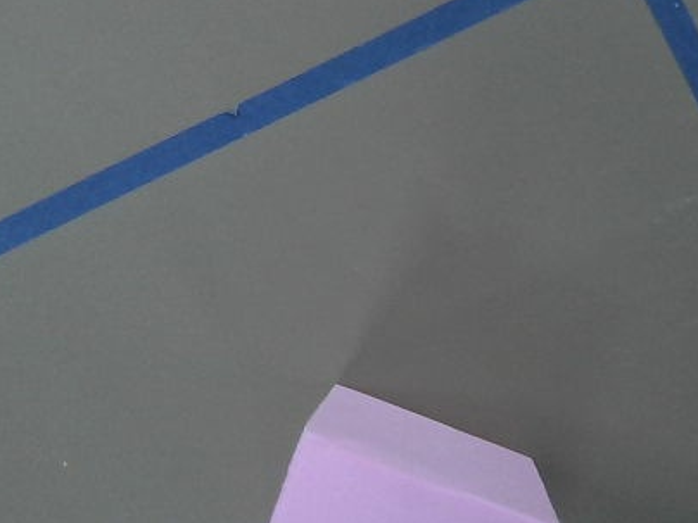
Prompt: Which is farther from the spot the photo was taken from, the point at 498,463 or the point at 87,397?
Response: The point at 87,397

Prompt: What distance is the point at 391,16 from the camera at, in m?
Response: 0.239 metres

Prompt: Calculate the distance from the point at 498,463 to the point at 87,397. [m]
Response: 0.128 metres

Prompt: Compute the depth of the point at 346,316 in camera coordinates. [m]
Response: 0.245 metres

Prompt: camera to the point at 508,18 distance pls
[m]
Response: 0.235 metres

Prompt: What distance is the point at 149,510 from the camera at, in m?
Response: 0.255 metres

